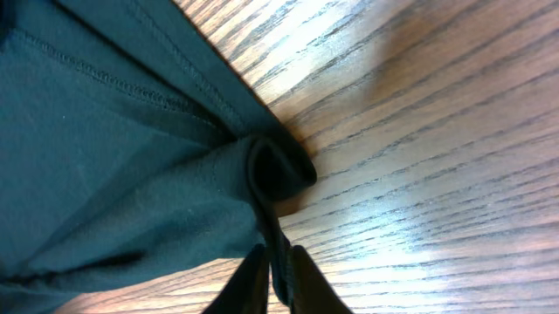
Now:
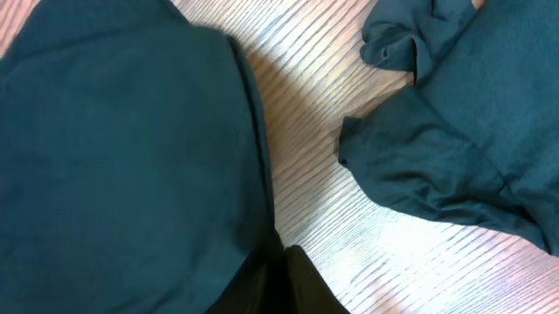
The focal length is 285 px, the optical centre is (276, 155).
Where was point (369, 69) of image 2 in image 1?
out of view
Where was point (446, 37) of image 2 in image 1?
out of view
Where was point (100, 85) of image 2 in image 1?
out of view
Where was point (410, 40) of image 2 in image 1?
out of view
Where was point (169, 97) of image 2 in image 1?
out of view
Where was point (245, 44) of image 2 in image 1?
out of view
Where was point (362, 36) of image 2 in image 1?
out of view
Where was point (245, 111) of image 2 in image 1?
out of view
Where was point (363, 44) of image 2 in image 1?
out of view
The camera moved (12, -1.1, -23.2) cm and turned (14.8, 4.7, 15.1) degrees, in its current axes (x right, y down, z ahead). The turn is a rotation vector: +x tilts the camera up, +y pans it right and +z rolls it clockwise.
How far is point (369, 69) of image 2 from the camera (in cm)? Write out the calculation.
Same point in image 1: out of view, so can't triangulate
Depth by eye ≈ 29.2 cm
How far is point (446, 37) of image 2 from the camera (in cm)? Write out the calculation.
Same point in image 1: out of view, so can't triangulate
Depth by eye ≈ 25.4 cm
